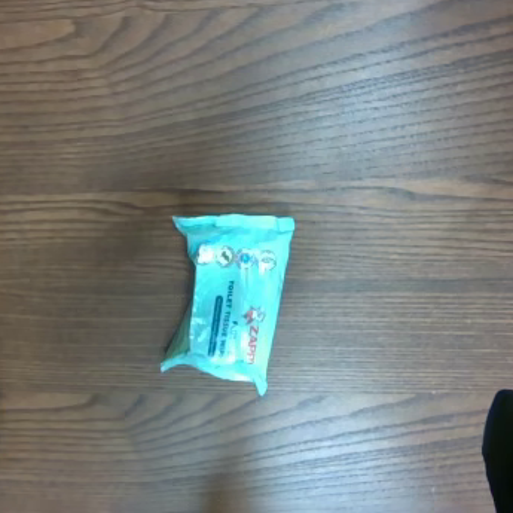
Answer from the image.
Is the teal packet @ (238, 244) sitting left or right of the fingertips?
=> right
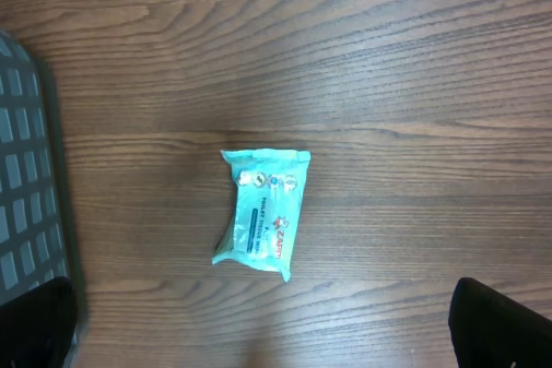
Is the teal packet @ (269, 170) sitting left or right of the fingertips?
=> right
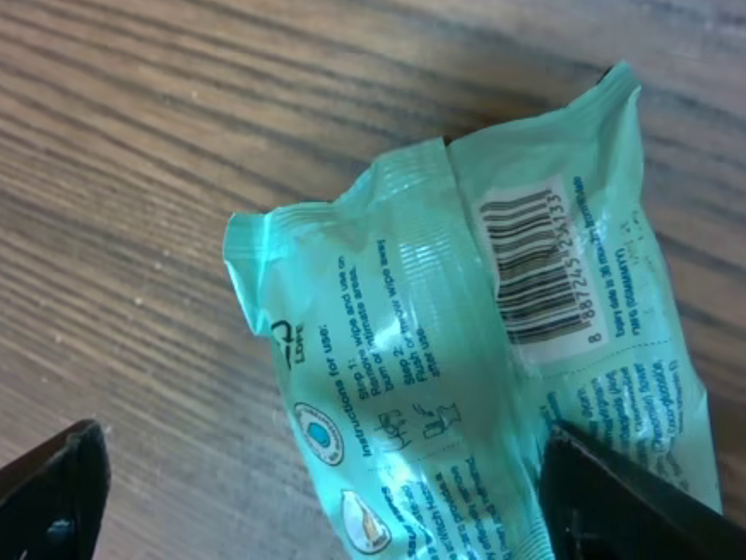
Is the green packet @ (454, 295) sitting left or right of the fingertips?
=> right
